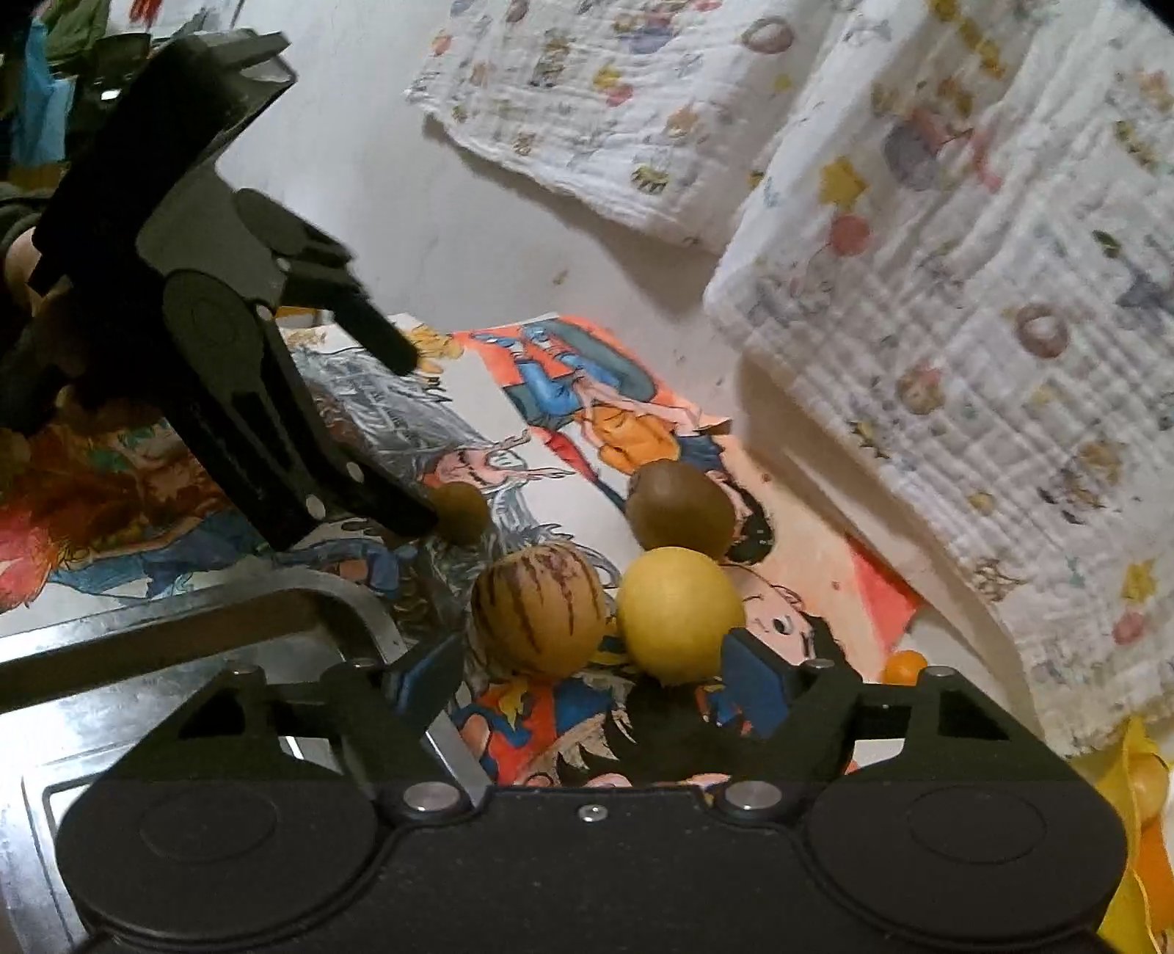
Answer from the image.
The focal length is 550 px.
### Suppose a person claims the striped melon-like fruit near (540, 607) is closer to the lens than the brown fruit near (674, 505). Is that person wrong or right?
Right.

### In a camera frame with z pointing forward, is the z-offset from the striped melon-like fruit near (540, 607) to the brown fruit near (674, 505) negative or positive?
Positive.

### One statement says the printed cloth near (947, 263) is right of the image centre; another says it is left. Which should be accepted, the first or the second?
The first.

